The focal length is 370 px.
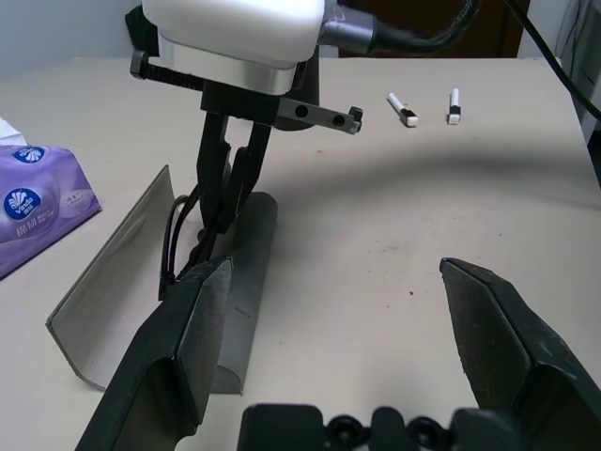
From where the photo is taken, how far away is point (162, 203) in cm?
26.0

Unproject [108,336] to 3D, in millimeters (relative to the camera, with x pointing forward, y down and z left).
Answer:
(192, 58, 101)

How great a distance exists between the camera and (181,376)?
7.5cm

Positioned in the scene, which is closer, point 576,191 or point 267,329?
point 267,329

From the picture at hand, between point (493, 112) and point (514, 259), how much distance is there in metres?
0.27

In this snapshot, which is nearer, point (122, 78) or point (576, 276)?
point (576, 276)

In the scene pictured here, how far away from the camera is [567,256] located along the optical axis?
232 mm

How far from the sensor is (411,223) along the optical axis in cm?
27.6

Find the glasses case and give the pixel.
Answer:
(151, 283)

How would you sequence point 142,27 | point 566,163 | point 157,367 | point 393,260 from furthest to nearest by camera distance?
point 142,27 > point 566,163 > point 393,260 > point 157,367

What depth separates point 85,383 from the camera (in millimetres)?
191

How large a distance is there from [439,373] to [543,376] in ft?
0.38

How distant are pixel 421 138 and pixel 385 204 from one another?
13.4 centimetres

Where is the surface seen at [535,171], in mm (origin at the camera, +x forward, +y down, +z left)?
(319, -48, -204)

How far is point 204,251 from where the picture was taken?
207 mm

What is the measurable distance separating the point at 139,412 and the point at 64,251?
27.1cm

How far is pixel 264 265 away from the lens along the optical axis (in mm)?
233

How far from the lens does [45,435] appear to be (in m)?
0.17
